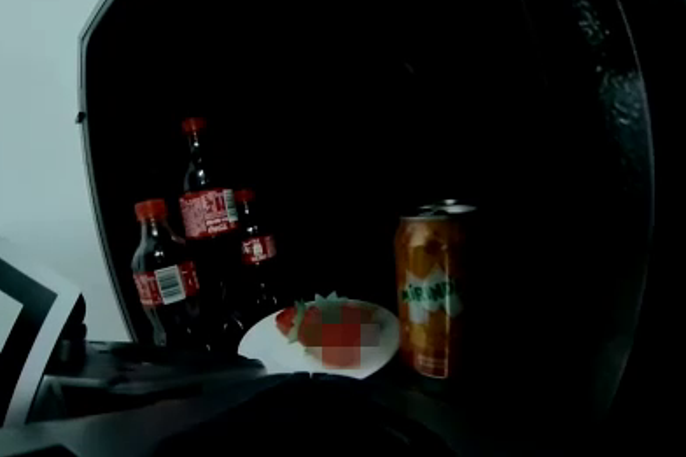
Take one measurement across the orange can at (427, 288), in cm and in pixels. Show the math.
True size: about 4.0 cm
Opposite edges: (398, 286), (461, 291)
Size in pixels = sqrt((461 - 398)^2 + (291 - 286)^2) = 63 px
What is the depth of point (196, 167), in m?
0.259
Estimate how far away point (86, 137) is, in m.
0.201
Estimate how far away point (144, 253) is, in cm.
21.4
